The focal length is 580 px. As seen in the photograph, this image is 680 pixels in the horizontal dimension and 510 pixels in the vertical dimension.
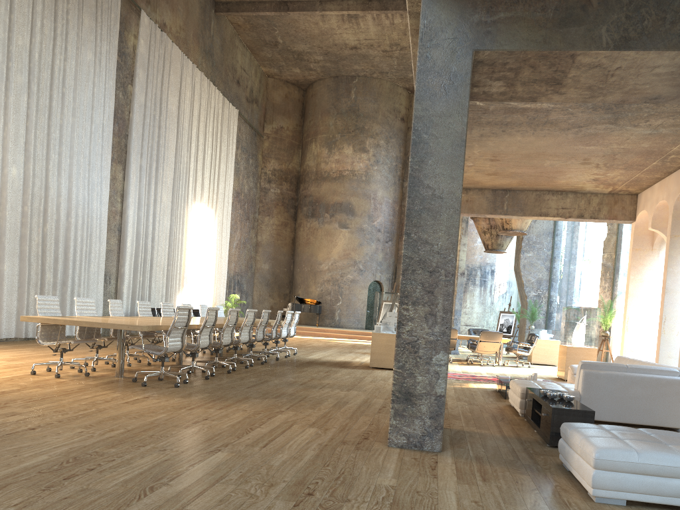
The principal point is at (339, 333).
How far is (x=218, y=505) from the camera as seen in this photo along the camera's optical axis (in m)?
3.16

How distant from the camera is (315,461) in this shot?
13.9ft

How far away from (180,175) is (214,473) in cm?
1637

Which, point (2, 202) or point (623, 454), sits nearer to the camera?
point (623, 454)

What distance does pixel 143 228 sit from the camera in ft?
53.7

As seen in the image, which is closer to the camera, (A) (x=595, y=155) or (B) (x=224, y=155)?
(A) (x=595, y=155)

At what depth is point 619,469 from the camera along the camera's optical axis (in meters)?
3.66

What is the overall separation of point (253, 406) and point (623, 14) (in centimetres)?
487

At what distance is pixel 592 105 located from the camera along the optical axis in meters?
7.18

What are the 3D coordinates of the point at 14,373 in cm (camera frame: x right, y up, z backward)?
(-417, -51, -747)

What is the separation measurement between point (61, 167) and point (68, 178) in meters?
0.34

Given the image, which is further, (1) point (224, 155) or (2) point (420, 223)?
(1) point (224, 155)

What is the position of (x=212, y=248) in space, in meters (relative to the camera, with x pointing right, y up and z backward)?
(-4.70, 3.15, -21.55)

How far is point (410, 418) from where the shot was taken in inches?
190

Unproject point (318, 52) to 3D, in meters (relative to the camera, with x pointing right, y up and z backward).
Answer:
(-0.88, 11.49, -23.85)

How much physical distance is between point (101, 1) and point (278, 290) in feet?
50.6

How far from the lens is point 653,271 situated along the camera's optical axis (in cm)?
1170

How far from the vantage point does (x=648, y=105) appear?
7.05m

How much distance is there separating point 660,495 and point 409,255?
2470 millimetres

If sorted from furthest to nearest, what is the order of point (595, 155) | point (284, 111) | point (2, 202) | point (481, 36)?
point (284, 111)
point (2, 202)
point (595, 155)
point (481, 36)

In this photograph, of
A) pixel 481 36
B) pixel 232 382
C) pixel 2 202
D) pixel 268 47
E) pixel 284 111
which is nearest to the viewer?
pixel 481 36

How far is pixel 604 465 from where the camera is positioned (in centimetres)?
368

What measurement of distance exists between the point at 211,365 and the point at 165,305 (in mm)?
1828
